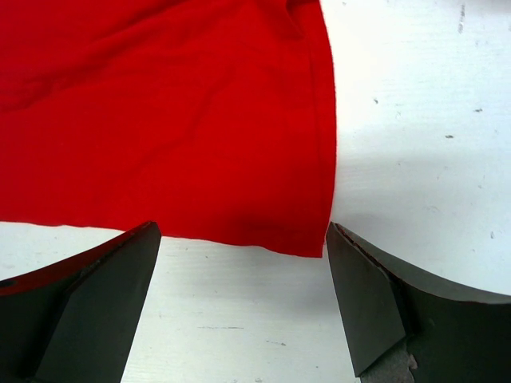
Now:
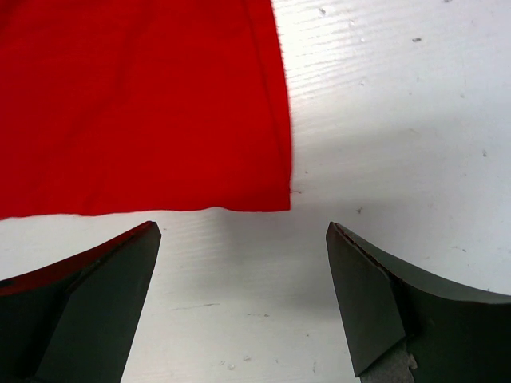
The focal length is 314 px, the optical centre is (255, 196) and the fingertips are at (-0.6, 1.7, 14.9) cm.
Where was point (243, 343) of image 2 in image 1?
[258, 366]
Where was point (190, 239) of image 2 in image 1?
[228, 269]
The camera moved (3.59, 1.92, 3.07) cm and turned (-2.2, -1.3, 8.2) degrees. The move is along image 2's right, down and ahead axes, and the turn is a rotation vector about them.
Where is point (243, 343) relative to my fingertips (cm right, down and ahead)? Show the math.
Match in image 1: (258, 366)
Lens distortion: small
Without the rotation = (258, 366) rotated by (2.2, 1.3, -8.2) degrees = (288, 348)
Disparity in x = 288 - 243 = 45 px
Pixels from centre = 288 - 255 = 33 px
Depth = (focal length × move right - pixels from centre × move ahead) / disparity = (314 × 3.59 - 33 × 3.07) / 45 = (1127.26 - 101.31) / 45 = 1025.95 / 45 = 22.8 cm
Right of the camera = (x - centre x) × depth / focal length = (243 - 255) × 22.8 / 314 = -0.9 cm
Down from the camera = (y - centre y) × depth / focal length = (343 - 196) × 22.8 / 314 = 10.7 cm
From the fingertips = (right, down, depth) - fingertips = (-0.9, 10.7, 22.8) - (-0.6, 1.7, 14.9) = (-0.3, 9.0, 7.9) cm
Between the fingers? no
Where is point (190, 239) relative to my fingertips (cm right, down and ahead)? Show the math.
Match in image 1: (228, 269)
Lens distortion: small
Without the rotation = (228, 269) rotated by (2.2, 1.3, -8.2) degrees = (245, 259)
Disparity in x = 245 - 190 = 55 px
Pixels from centre = 245 - 255 = -10 px
Depth = (focal length × move right - pixels from centre × move ahead) / disparity = (314 × 3.59 - (-10) × 3.07) / 55 = (1127.26 - (-30.7)) / 55 = 1157.96 / 55 = 21.1 cm
Right of the camera = (x - centre x) × depth / focal length = (190 - 255) × 21.1 / 314 = -4.4 cm
Down from the camera = (y - centre y) × depth / focal length = (239 - 196) × 21.1 / 314 = 2.9 cm
From the fingertips = (right, down, depth) - fingertips = (-4.4, 2.9, 21.1) - (-0.6, 1.7, 14.9) = (-3.8, 1.2, 6.2) cm
Between the fingers? no
